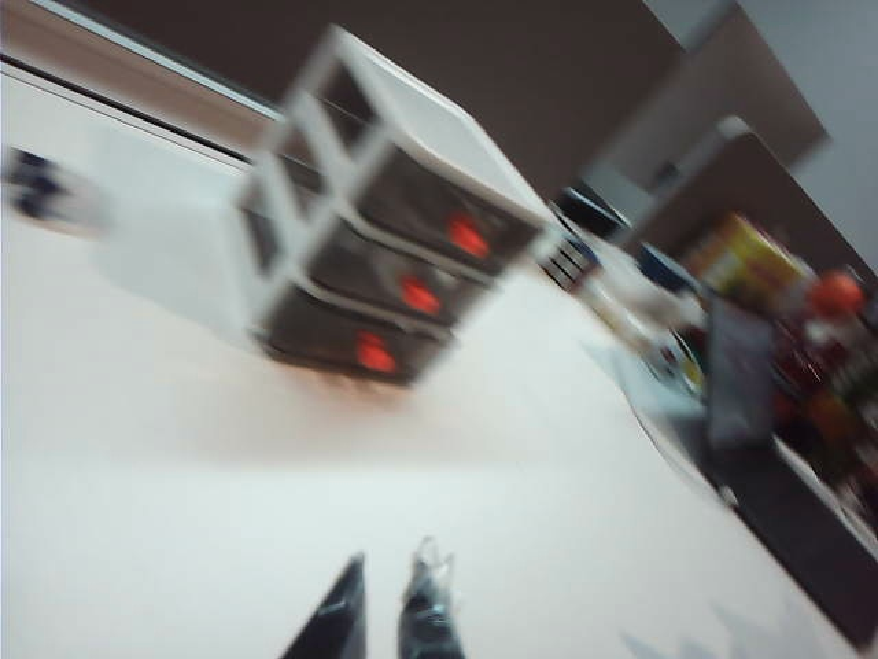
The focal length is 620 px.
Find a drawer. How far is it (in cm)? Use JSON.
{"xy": [354, 267], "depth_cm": 37.0}
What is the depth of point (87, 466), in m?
0.26
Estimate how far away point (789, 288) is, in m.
1.10
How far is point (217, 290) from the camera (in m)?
0.40
